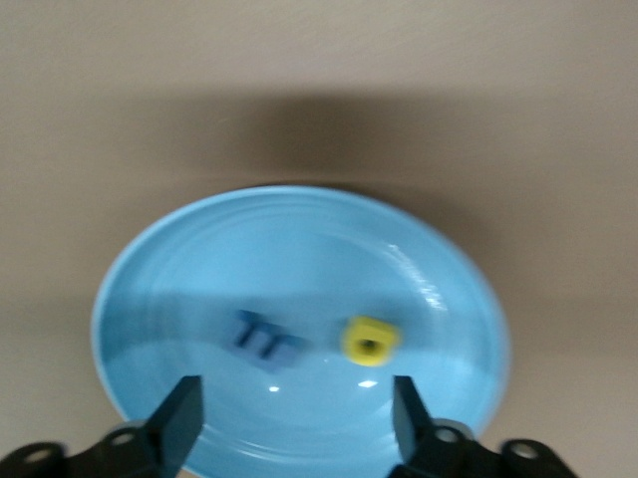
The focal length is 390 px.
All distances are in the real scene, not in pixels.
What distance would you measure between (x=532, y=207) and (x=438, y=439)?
0.386 feet

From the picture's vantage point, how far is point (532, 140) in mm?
163

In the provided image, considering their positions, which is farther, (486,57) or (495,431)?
(495,431)

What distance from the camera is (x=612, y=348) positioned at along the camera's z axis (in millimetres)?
207

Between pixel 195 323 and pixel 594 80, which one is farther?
pixel 195 323

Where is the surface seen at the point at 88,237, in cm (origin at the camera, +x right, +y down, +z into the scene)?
(-11.6, -0.3, 19.0)

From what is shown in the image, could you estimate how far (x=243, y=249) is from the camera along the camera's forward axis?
183mm

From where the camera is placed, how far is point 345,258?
0.183 metres

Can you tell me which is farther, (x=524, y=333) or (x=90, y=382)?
(x=90, y=382)

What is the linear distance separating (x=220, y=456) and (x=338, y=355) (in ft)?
0.325

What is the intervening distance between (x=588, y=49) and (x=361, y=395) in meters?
0.194

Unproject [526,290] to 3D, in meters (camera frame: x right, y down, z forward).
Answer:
(0.103, 0.024, 0.194)

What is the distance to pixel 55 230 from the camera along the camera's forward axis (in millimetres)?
189

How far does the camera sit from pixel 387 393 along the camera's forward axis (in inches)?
8.51

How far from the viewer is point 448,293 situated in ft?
0.598

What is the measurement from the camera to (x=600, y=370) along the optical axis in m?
0.214

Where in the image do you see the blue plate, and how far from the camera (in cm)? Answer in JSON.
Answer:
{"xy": [198, 260], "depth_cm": 18.5}

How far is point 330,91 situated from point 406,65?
0.032m
